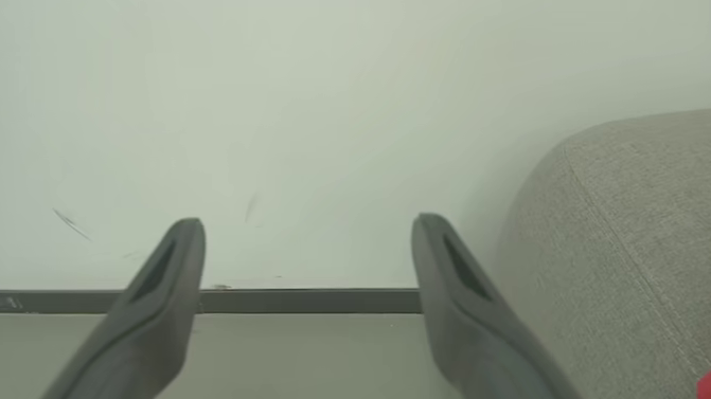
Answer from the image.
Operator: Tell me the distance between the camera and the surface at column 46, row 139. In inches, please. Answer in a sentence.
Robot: It's 23.4 inches away.
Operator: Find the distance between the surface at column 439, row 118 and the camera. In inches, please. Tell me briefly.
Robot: Looks like 22.2 inches.
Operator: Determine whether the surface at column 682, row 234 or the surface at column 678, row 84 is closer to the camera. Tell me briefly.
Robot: The surface at column 682, row 234, it seems.
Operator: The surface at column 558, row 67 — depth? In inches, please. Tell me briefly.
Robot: Approximately 20.8 inches.
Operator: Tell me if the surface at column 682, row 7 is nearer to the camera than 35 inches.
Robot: Yes
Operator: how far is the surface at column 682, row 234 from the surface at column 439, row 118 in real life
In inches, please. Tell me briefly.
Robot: About 10.7 inches, straight-line.
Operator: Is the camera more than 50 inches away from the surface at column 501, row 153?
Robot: No
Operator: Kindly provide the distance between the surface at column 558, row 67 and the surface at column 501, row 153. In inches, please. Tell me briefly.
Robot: approx 4.0 inches
